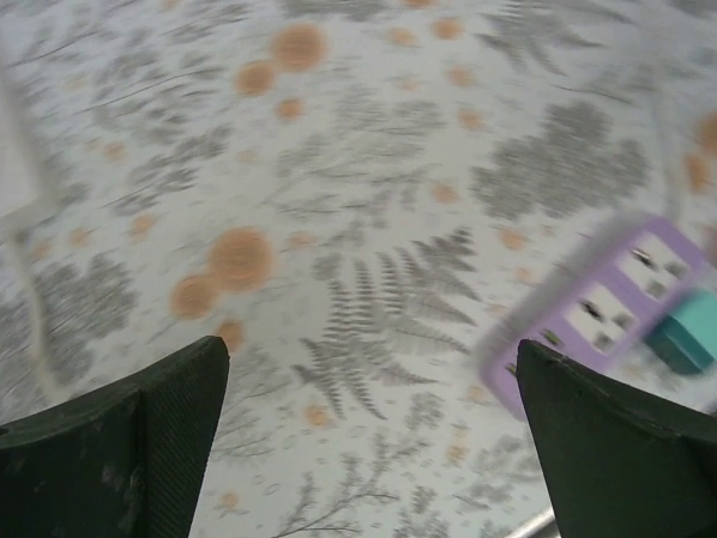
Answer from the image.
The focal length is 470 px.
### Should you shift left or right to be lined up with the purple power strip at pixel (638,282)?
right

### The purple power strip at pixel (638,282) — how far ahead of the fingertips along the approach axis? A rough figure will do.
115 mm

